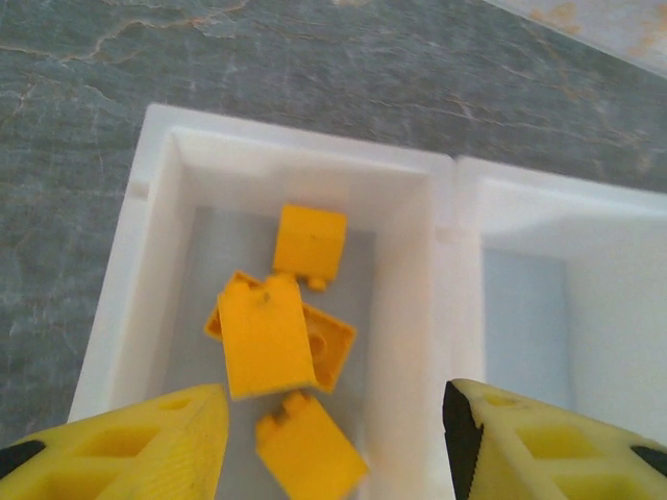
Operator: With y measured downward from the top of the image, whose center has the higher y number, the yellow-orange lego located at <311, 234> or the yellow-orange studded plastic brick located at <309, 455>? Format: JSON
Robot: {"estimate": "the yellow-orange studded plastic brick"}
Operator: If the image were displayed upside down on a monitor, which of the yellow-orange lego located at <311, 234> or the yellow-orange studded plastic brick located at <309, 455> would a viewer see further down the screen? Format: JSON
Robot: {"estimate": "the yellow-orange lego"}
